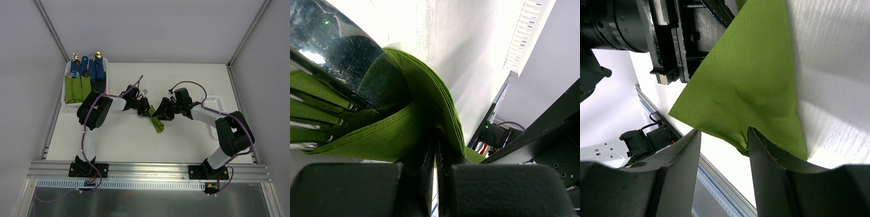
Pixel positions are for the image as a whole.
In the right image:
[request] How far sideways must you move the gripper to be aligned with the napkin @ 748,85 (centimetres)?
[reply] right 2.0 centimetres
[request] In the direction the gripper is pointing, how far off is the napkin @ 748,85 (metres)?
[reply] 0.028 metres
